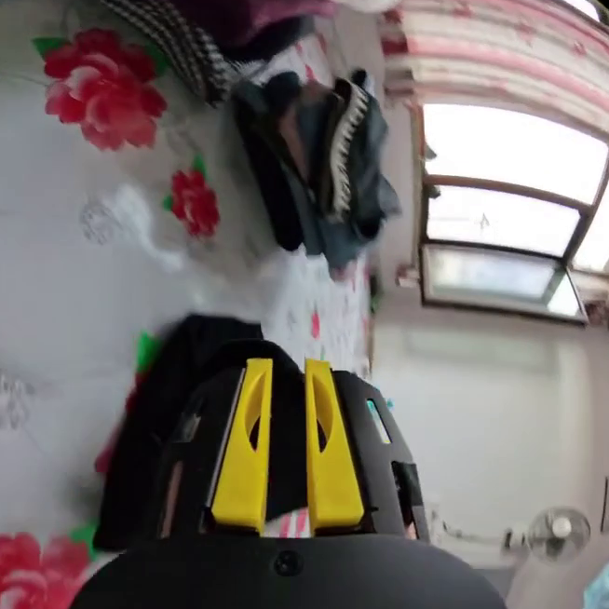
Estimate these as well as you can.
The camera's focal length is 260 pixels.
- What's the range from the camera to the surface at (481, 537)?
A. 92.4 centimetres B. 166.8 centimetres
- A
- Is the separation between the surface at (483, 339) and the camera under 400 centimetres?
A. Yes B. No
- A
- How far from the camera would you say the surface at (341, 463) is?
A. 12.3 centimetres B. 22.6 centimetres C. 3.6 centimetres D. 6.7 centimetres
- D
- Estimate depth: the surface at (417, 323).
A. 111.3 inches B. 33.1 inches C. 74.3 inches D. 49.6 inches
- C
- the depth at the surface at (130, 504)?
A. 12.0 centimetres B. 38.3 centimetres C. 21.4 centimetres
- A
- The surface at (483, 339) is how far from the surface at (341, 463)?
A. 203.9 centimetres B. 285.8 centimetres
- A
